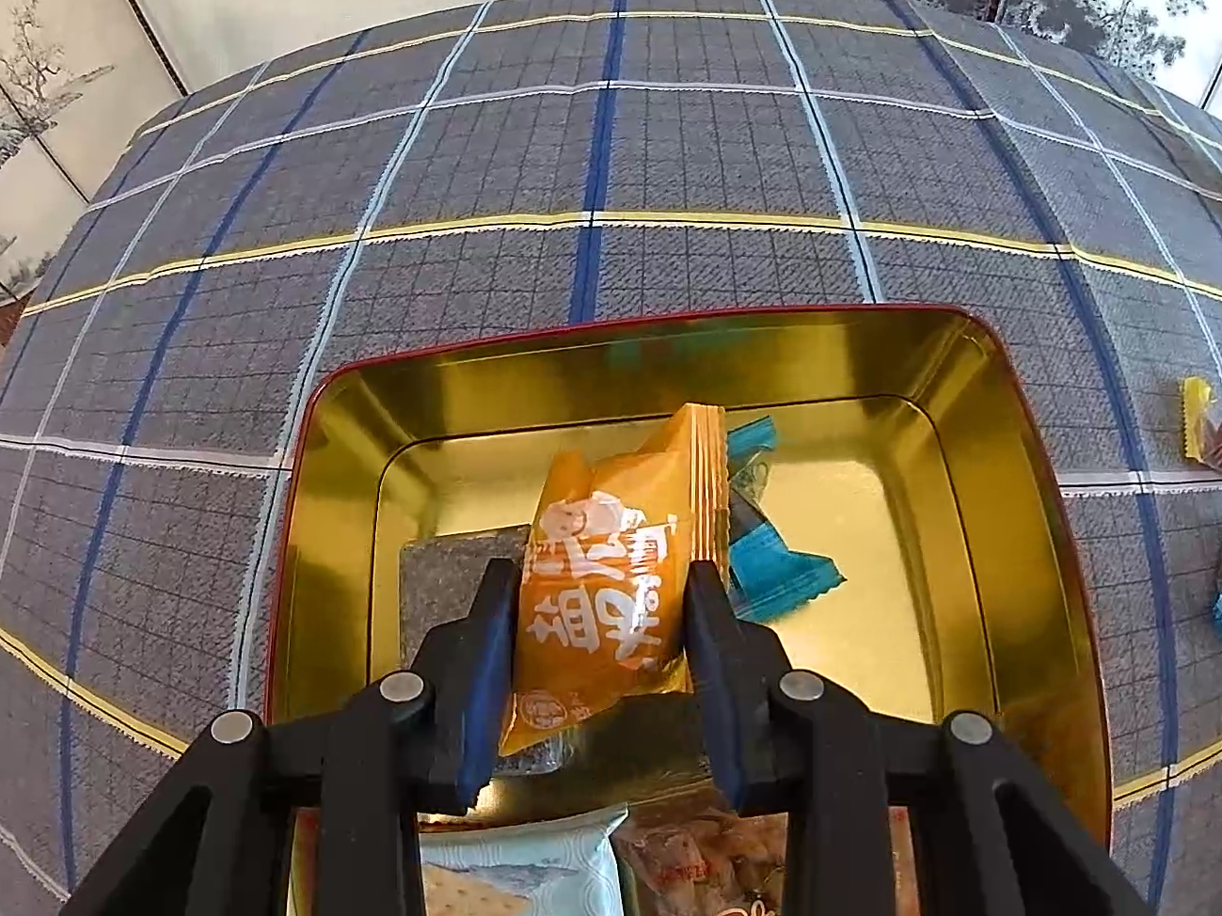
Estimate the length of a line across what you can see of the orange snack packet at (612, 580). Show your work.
True size ≈ 3.0 cm
Opposite edges: (523, 569), (683, 589)
Size in pixels = √((683 − 523)² + (589 − 569)²) = 161 px
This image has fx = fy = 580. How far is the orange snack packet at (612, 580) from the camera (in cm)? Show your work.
Depth = focal length × true size / size in pixels = 580 × 3.0 / 161 = 10.8 cm
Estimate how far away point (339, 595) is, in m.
0.13
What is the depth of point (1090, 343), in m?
0.17
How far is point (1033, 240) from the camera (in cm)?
19.6
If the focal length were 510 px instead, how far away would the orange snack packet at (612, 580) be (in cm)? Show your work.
Depth = focal length × true size / size in pixels = 510 × 3.0 / 161 = 9.5 cm
